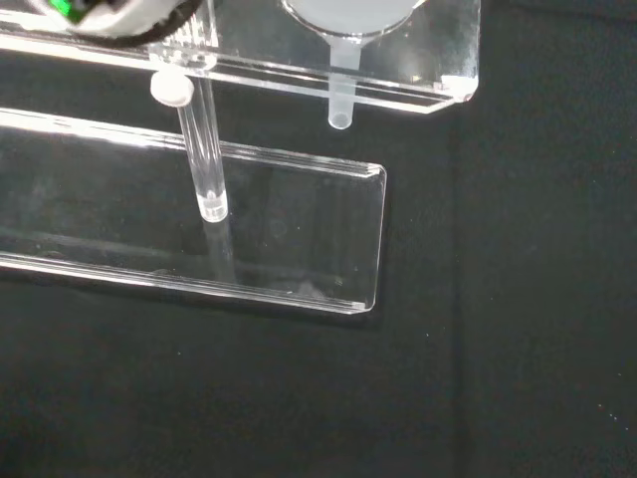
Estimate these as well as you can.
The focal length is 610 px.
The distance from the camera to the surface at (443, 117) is forty-one centimetres.
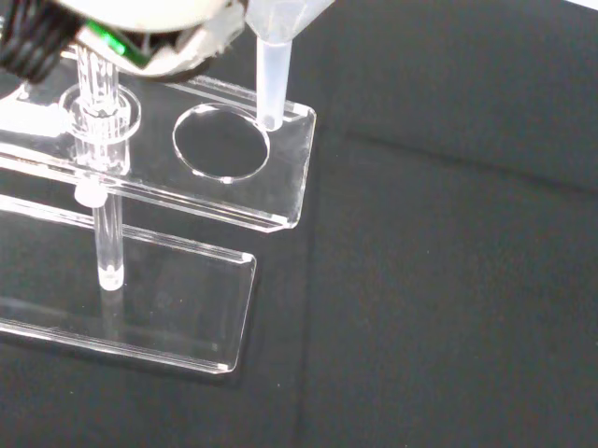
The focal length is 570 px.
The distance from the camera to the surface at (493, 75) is sixty-six centimetres.
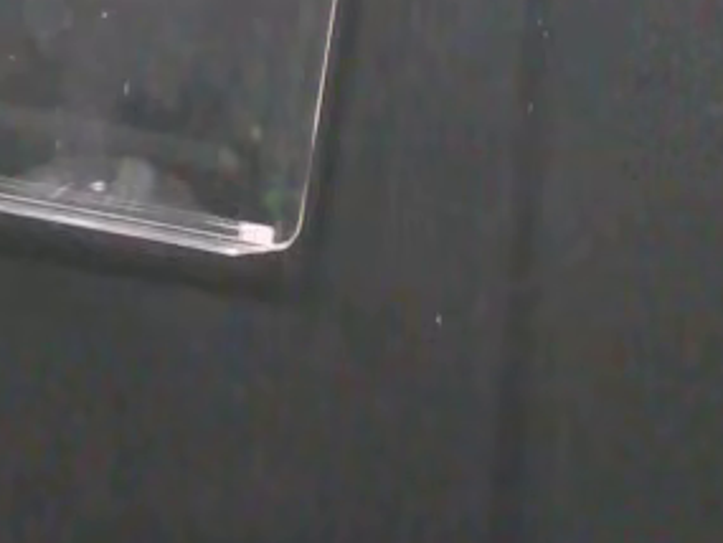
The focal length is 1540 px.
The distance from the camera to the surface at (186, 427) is thirty-one centimetres.
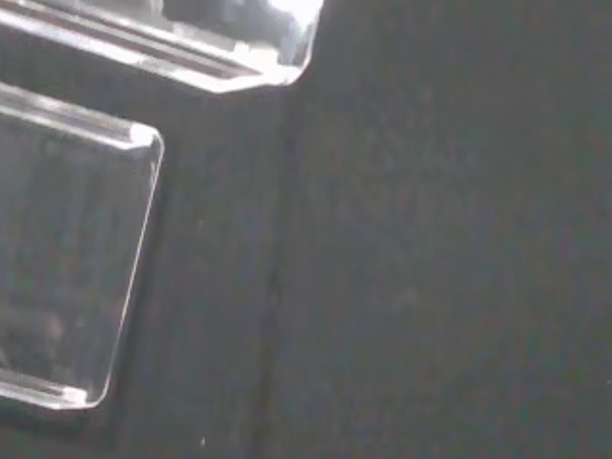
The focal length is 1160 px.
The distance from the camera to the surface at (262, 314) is thirty-eight centimetres.
